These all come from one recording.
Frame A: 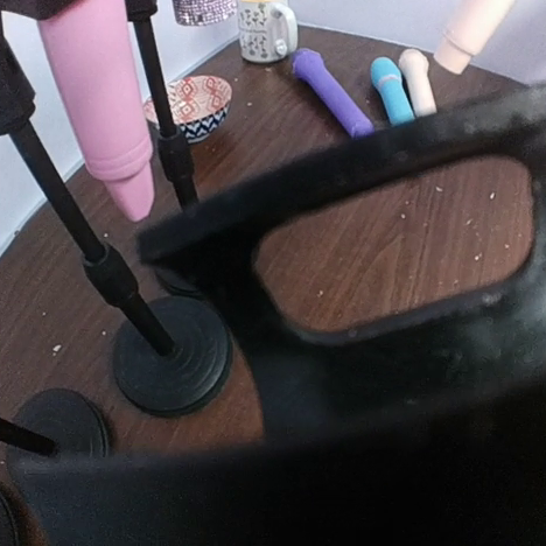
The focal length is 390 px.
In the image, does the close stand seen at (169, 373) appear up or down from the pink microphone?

down

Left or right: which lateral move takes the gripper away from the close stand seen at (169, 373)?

right

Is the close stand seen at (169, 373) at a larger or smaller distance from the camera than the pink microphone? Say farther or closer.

farther

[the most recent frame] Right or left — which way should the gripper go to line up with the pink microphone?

left

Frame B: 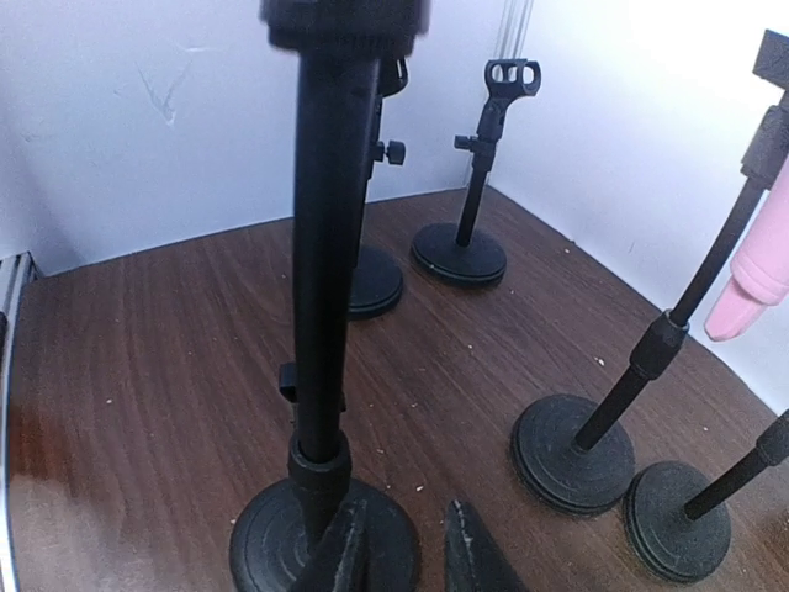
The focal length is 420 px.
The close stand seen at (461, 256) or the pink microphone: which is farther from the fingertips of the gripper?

close stand

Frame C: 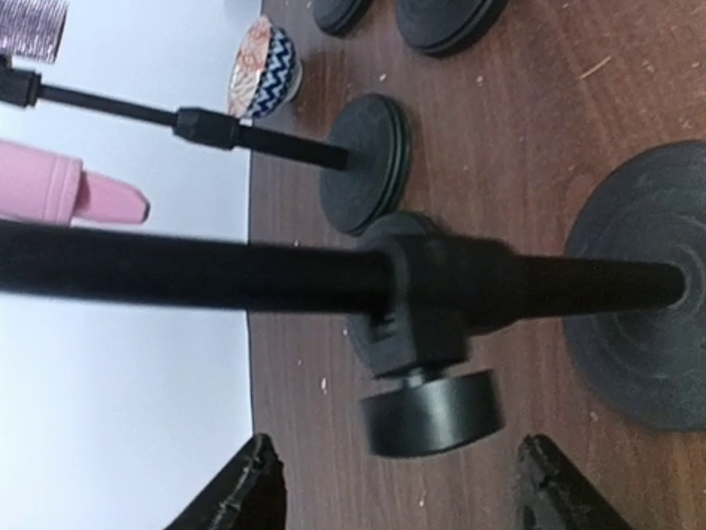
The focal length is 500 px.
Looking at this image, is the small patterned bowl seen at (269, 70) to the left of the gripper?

Yes.

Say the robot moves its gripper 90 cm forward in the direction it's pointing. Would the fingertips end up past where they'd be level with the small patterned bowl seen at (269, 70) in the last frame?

Yes.

